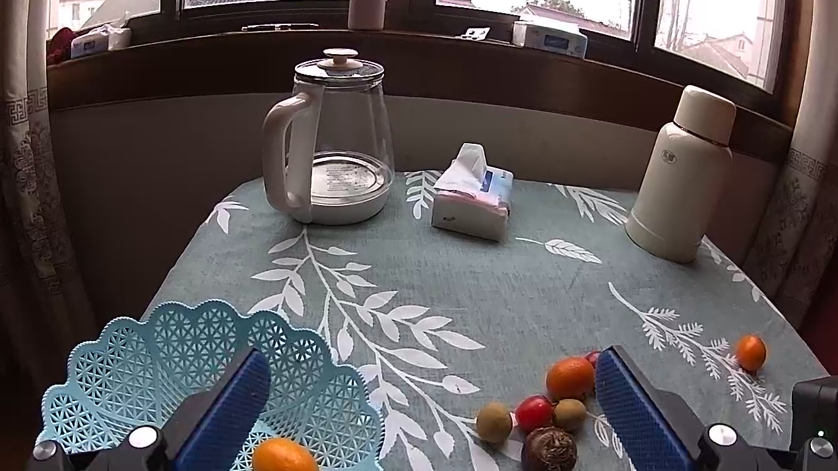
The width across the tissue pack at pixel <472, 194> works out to 9.5 cm.
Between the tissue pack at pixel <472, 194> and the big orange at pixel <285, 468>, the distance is 37.7 cm.
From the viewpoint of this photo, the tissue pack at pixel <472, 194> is 49.5 cm away.
